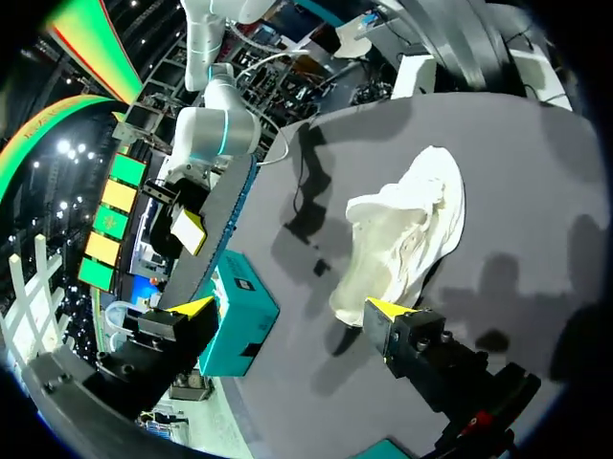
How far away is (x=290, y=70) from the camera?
2.131m

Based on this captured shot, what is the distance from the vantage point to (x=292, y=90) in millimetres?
2556

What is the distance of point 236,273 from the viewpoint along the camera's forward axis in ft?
1.865

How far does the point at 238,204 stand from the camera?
0.422ft

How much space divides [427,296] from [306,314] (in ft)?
0.845

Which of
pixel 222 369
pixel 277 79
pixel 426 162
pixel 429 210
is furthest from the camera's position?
pixel 277 79

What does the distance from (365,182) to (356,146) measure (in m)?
0.117

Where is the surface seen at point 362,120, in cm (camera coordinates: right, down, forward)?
(16.8, -28.9, 46.9)

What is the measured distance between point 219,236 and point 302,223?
416mm

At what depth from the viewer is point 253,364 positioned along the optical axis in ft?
1.600

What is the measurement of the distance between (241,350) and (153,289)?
7.431 meters

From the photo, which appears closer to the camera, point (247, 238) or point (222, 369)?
point (222, 369)

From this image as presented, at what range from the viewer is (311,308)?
16.03 inches

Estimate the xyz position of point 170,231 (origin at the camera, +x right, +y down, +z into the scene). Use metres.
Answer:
(-0.169, 0.004, 0.226)

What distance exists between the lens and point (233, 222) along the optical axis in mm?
127

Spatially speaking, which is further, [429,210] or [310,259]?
[310,259]

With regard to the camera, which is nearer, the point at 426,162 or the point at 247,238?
the point at 426,162

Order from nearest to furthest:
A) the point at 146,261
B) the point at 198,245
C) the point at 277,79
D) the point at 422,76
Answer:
the point at 198,245 < the point at 422,76 < the point at 277,79 < the point at 146,261

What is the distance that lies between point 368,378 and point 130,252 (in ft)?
26.484

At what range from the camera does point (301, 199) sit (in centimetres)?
57.9

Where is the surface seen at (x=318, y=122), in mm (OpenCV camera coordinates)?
(67, -383, 660)

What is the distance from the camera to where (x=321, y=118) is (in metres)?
0.656

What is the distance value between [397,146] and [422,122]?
0.080 metres
